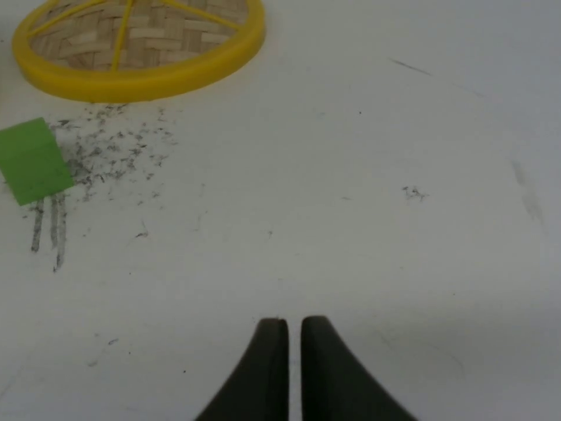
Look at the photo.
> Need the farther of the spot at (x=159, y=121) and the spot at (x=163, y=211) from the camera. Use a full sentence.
Between the spot at (x=163, y=211) and the spot at (x=159, y=121), the one that lies farther from the camera is the spot at (x=159, y=121).
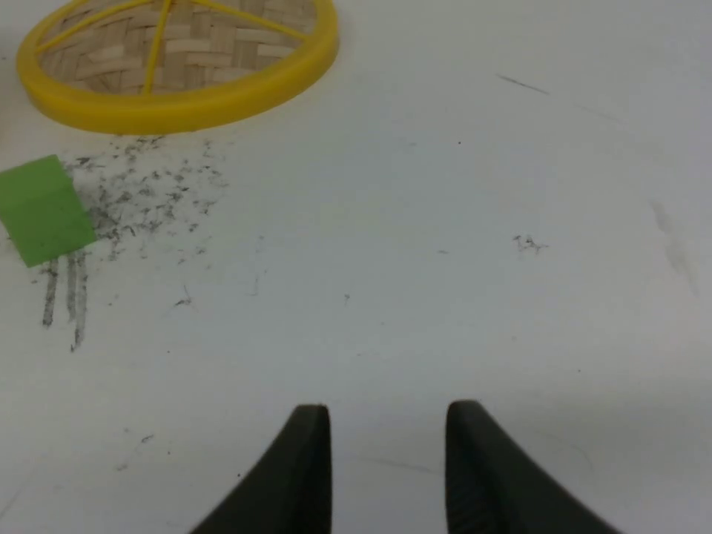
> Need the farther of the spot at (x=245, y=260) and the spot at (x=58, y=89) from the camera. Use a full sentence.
Between the spot at (x=58, y=89) and the spot at (x=245, y=260), the one that lies farther from the camera is the spot at (x=58, y=89).
